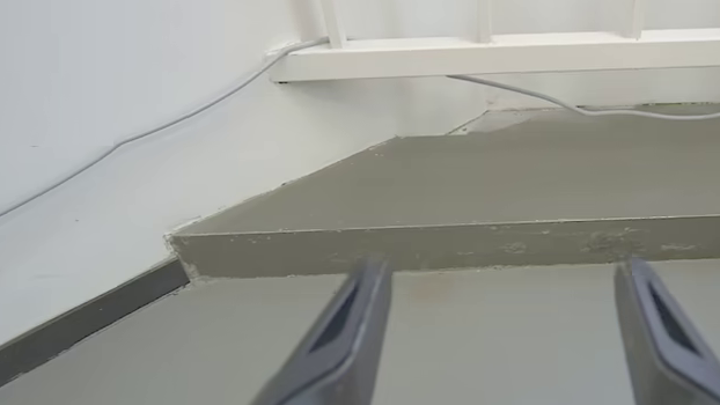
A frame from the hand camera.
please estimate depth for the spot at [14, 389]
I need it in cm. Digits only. 75.1
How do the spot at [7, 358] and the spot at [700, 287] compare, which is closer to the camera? spot at [700, 287]
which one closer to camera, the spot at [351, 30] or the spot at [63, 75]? spot at [63, 75]
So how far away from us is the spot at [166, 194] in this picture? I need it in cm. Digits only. 78.9
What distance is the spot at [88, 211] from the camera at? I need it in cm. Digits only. 74.3
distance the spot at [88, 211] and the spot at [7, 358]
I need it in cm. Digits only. 20.5
